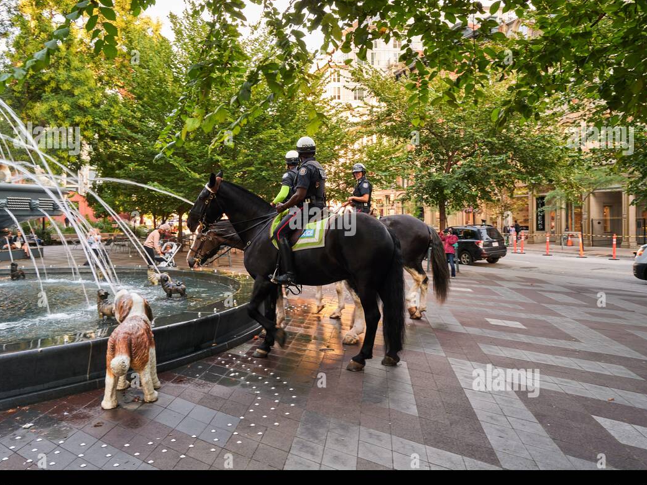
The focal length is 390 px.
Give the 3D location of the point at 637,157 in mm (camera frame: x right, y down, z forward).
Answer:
(9176, -2489, 11492)

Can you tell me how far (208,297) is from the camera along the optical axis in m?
8.66

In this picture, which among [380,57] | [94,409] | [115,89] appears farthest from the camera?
[380,57]

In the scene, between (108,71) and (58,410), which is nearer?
(58,410)

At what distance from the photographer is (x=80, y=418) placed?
387 centimetres

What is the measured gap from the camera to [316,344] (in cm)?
677

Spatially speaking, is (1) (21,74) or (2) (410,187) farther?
(2) (410,187)

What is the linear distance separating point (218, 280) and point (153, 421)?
6999mm

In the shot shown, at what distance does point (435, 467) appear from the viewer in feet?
10.4

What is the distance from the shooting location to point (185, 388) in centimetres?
472

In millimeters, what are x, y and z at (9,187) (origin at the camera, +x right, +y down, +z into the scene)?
(-5246, -922, 6521)

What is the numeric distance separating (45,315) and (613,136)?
53.0 ft

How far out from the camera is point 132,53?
18.2m

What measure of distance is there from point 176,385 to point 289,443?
2.00 meters

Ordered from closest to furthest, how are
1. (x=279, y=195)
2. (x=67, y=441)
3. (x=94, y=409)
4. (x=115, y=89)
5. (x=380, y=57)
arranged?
1. (x=67, y=441)
2. (x=94, y=409)
3. (x=279, y=195)
4. (x=115, y=89)
5. (x=380, y=57)

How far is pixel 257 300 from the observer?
19.5 feet

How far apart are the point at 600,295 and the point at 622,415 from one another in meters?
7.35

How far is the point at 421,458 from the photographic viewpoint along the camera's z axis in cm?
331

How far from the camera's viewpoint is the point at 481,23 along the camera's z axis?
6.05 meters

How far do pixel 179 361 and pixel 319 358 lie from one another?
2.06 metres

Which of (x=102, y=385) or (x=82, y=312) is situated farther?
(x=82, y=312)

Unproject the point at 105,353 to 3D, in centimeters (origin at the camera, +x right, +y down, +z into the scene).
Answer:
(-258, 132, 460)

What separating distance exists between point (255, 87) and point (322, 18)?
1.24 m
